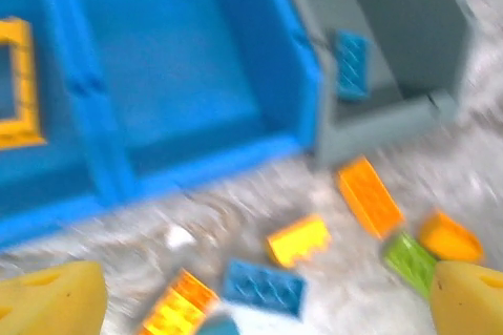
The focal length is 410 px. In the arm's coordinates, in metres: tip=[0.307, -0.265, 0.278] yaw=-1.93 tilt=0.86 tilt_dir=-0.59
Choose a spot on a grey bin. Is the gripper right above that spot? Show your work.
Grey bin: at (414, 14)
Where the gripper would land: (188, 291)
Gap right in the image ~ 0.189 m
Gap up in the image ~ 0.242 m
Image right, in the arm's axes = (cos(yaw), sin(yaw)) = (cos(-1.93), sin(-1.93)) = (-0.352, -0.936)
Image up, in the arm's axes = (-sin(yaw), cos(yaw)) = (0.936, -0.352)
Move = gap right * image right + gap up * image up = 0.189 * (-0.352, -0.936) + 0.242 * (0.936, -0.352) = (0.160, -0.262) m
New position = tip + move = (0.307, -0.265) + (0.160, -0.262) = (0.467, -0.527) m
Length of the move = sqrt(0.160**2 + (-0.262)**2) = 0.307 m
Lined up (within 0.02 m)? 0.307 >= 0.02, so no
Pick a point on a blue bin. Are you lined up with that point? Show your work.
Blue bin: at (78, 87)
Where the gripper would land: (188, 291)
Gap right in the image ~ -0.081 m
Gap up in the image ~ 0.114 m
Image right, in the arm's axes = (cos(yaw), sin(yaw)) = (cos(-1.93), sin(-1.93)) = (-0.352, -0.936)
Image up, in the arm's axes = (-sin(yaw), cos(yaw)) = (0.936, -0.352)
Move = gap right * image right + gap up * image up = -0.081 * (-0.352, -0.936) + 0.114 * (0.936, -0.352) = (0.135, 0.036) m
New position = tip + move = (0.307, -0.265) + (0.135, 0.036) = (0.442, -0.229) m
Length of the move = sqrt(0.135**2 + 0.036**2) = 0.140 m
Lined up (within 0.02 m)? 0.140 >= 0.02, so no
